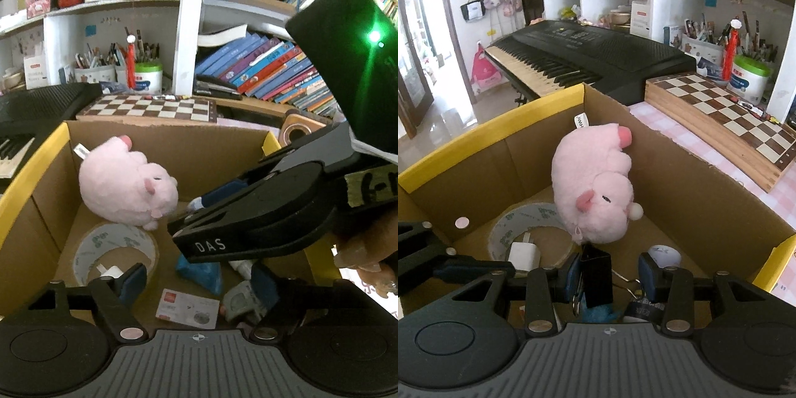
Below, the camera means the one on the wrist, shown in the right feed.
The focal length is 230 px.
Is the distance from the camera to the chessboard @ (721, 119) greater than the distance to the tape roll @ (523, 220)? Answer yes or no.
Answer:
yes
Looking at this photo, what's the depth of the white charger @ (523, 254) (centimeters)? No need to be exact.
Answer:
21 centimeters
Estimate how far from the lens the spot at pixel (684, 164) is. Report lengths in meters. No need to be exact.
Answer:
0.17 meters
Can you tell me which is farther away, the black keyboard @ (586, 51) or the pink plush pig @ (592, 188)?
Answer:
the black keyboard
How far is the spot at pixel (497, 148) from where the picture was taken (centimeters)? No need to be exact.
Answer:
21 centimeters
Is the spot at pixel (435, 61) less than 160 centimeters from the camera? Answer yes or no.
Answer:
no
